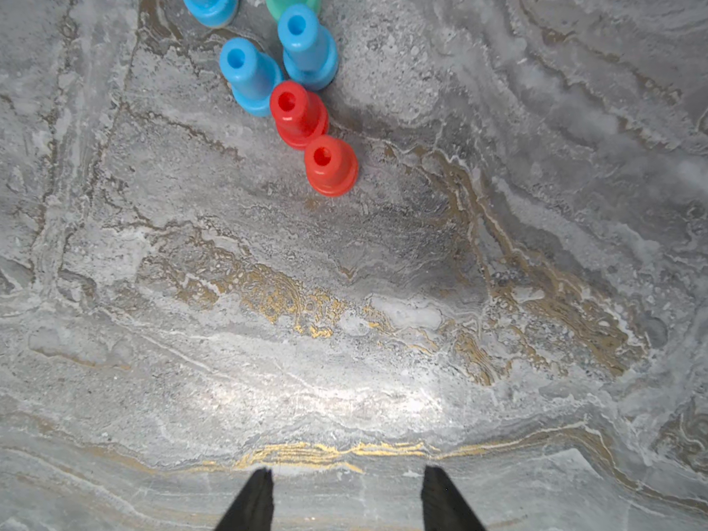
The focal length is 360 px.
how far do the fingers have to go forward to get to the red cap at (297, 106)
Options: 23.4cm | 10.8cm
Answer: 10.8cm
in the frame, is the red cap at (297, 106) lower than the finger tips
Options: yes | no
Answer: no
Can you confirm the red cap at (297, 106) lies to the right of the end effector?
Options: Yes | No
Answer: No
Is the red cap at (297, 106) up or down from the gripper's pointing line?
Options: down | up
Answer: up
